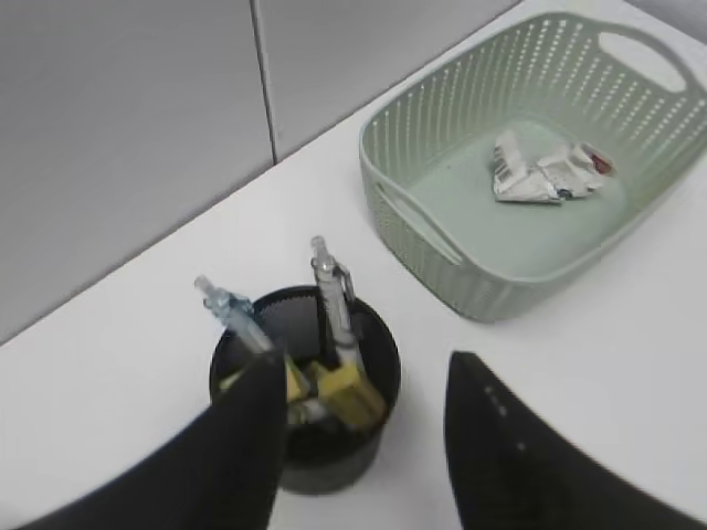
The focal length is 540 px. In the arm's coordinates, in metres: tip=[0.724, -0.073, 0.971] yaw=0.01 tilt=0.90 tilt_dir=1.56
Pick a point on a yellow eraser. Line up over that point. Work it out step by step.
Yellow eraser: at (351, 393)
Going straight down, the gripper lands at: (347, 502)
Gap right in the image ≈ -0.001 m
Gap up in the image ≈ 0.033 m
Image right, in the arm's axes = (cos(yaw), sin(yaw)) = (cos(0.01), sin(0.01)) = (1.000, 0.010)
Image up, in the arm's axes = (-sin(yaw), cos(yaw)) = (-0.010, 1.000)
Move = gap right × image right + gap up × image up = -0.001 × (1.000, 0.010) + 0.033 × (-0.010, 1.000) = (-0.001, 0.033) m
New position = tip + move = (0.724, -0.073) + (-0.001, 0.033) = (0.723, -0.040) m
Distance to move = √((-0.001)² + 0.033²) = 0.033 m
Lined up already (within 0.02 m)? 0.033 ≥ 0.02, so no
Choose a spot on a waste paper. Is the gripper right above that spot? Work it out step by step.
Waste paper: at (547, 170)
Going straight down, the gripper lands at: (347, 502)
Gap right in the image ≈ 0.140 m
Gap up in the image ≈ 0.218 m
Image right, in the arm's axes = (cos(yaw), sin(yaw)) = (cos(0.01), sin(0.01)) = (1.000, 0.010)
Image up, in the arm's axes = (-sin(yaw), cos(yaw)) = (-0.010, 1.000)
Move = gap right × image right + gap up × image up = 0.140 × (1.000, 0.010) + 0.218 × (-0.010, 1.000) = (0.138, 0.219) m
New position = tip + move = (0.724, -0.073) + (0.138, 0.219) = (0.862, 0.146) m
Distance to move = √(0.138² + 0.219²) = 0.259 m
Lined up (within 0.02 m)? 0.259 ≥ 0.02, so no
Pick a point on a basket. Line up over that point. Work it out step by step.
Basket: at (442, 210)
Going straight down, the gripper lands at: (347, 502)
Gap right in the image ≈ 0.067 m
Gap up in the image ≈ 0.196 m
Image right, in the arm's axes = (cos(yaw), sin(yaw)) = (cos(0.01), sin(0.01)) = (1.000, 0.010)
Image up, in the arm's axes = (-sin(yaw), cos(yaw)) = (-0.010, 1.000)
Move = gap right × image right + gap up × image up = 0.067 × (1.000, 0.010) + 0.196 × (-0.010, 1.000) = (0.065, 0.197) m
New position = tip + move = (0.724, -0.073) + (0.065, 0.197) = (0.789, 0.124) m
Distance to move = √(0.065² + 0.197²) = 0.207 m
Lined up already (within 0.02 m)? 0.207 ≥ 0.02, so no
